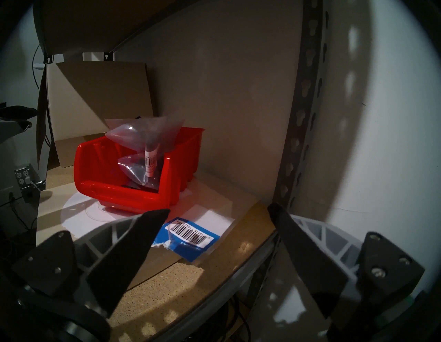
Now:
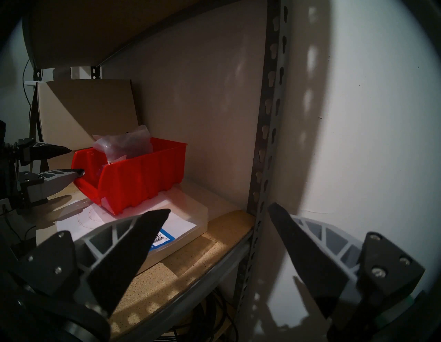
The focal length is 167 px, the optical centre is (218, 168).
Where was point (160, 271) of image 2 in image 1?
[179, 272]
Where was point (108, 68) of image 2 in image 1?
[121, 53]
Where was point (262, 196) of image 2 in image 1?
[293, 191]
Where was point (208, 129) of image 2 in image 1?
[231, 115]
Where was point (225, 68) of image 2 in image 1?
[253, 46]
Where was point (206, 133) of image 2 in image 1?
[229, 120]
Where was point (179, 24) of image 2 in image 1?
[201, 2]
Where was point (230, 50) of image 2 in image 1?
[260, 26]
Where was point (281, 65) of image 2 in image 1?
[324, 41]
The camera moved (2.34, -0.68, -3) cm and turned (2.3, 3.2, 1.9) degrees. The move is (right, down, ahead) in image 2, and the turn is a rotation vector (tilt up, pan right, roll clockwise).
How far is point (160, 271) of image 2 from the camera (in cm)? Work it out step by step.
In image 1: (179, 272)
Lens distortion: too large to triangulate
Depth by eye ≈ 19.1 cm
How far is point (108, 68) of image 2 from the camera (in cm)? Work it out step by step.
In image 1: (121, 53)
Lens distortion: too large to triangulate
Depth by eye ≈ 62.0 cm
